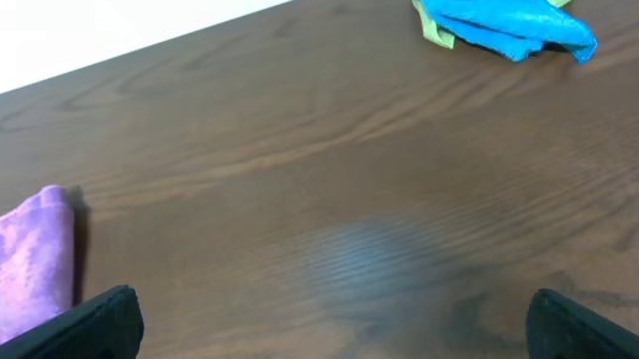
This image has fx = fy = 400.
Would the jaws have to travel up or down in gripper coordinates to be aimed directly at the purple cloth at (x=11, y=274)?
Down.
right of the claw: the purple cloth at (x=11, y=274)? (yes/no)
No.
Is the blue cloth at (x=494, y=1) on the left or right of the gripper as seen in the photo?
Right.
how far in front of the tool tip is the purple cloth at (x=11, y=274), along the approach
20.4 cm.
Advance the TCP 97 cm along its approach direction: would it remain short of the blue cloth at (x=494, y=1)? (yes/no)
No.
